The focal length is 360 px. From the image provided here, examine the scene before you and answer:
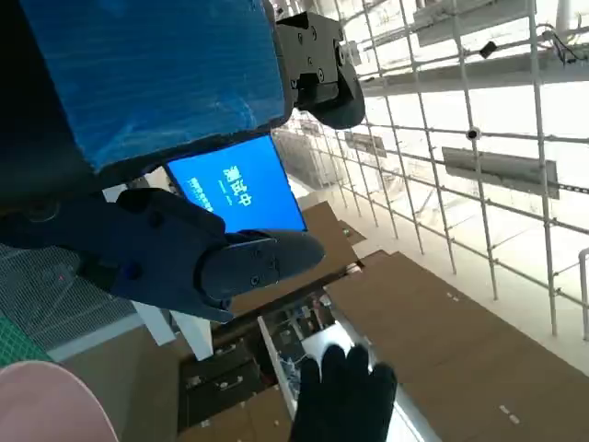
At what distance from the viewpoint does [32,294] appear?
123.4cm

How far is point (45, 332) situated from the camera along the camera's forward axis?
1.251 m

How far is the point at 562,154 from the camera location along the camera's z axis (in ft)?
8.210

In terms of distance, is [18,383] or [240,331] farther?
[240,331]

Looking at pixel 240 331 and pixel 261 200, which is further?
pixel 240 331

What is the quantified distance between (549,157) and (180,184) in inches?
105.48

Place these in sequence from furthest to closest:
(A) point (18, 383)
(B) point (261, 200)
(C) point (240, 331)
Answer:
1. (C) point (240, 331)
2. (B) point (261, 200)
3. (A) point (18, 383)

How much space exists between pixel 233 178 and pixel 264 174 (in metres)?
0.106

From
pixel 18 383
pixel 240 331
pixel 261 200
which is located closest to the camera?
pixel 18 383

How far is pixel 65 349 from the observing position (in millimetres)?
1261

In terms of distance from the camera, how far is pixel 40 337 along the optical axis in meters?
1.248

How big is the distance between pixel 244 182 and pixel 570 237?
269.2cm

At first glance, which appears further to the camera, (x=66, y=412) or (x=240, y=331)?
(x=240, y=331)

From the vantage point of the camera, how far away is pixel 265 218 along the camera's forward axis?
1262mm

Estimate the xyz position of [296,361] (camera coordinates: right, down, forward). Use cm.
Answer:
(3.1, 124.6, 325.3)

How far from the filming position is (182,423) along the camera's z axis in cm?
278.8

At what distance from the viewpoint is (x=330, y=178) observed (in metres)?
5.963

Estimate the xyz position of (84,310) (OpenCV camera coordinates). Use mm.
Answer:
(-739, 309, 1264)

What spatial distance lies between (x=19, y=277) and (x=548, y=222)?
10.901ft

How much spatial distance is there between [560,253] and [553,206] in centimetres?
38.0

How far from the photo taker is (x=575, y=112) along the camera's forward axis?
7.596 ft

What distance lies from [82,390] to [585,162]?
301.2 cm

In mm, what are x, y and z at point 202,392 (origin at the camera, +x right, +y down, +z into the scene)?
(-766, 1420, 3009)
